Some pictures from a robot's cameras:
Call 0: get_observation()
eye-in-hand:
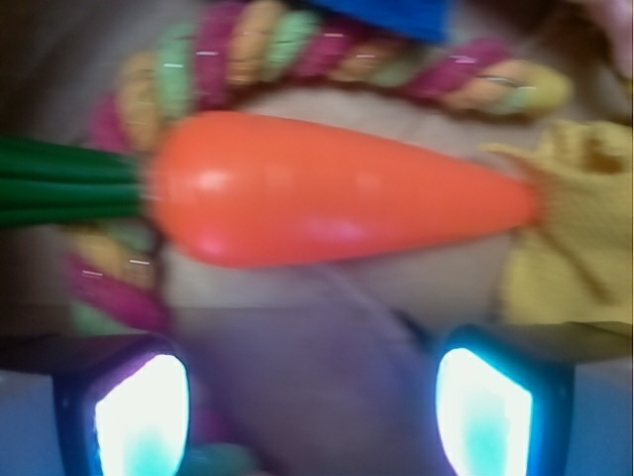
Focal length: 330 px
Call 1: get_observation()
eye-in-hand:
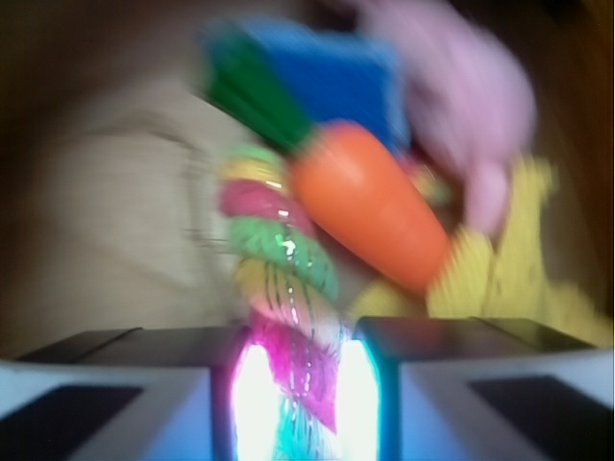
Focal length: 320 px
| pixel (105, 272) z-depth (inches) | 4.5 |
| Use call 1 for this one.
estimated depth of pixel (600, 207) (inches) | 4.7 |
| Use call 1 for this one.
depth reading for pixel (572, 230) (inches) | 4.8 |
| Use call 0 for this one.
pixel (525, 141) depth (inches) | 3.2 |
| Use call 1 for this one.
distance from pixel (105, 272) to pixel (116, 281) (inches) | 0.2 |
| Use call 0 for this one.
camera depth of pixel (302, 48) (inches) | 2.8 |
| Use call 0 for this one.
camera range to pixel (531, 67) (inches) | 2.9 |
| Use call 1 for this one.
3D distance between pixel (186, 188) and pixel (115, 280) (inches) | 1.7 |
